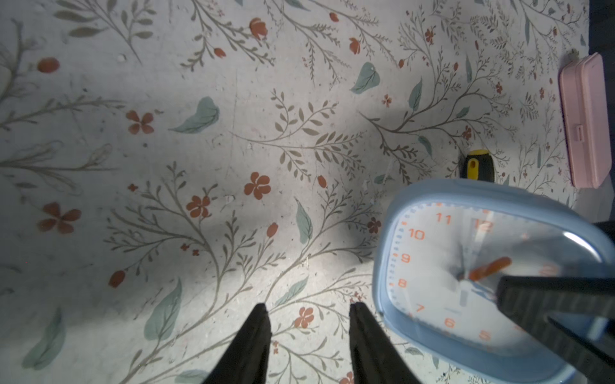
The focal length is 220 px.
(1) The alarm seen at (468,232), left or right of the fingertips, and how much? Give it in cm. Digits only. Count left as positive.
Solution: -7.7
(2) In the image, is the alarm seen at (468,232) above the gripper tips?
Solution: yes
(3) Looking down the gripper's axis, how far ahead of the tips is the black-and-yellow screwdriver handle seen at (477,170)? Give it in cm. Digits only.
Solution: 14.1
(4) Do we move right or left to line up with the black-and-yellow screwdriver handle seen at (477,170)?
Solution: right
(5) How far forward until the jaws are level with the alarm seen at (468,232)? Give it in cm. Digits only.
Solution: 2.1
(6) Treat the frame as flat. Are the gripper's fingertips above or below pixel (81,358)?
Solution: above
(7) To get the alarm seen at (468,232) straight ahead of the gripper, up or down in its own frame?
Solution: up
